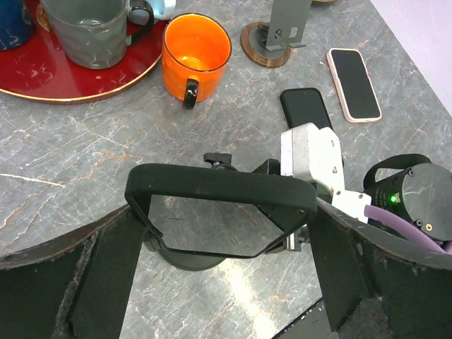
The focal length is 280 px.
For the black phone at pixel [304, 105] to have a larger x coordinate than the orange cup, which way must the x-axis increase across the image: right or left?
right
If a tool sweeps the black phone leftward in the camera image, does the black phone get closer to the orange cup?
yes
